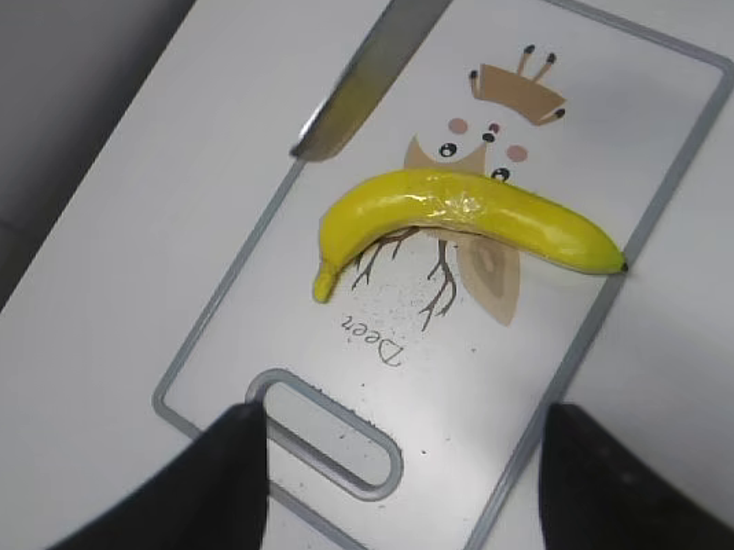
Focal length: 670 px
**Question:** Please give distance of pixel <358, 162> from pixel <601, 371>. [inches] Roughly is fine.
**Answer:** 8 in

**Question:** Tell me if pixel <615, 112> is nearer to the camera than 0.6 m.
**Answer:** yes

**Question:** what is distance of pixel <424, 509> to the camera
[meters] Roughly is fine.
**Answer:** 0.39 m

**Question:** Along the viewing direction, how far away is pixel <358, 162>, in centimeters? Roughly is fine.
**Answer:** 45 cm

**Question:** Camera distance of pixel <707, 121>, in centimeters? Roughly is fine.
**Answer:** 40 cm

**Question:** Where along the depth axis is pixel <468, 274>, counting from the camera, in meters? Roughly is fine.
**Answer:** 0.41 m

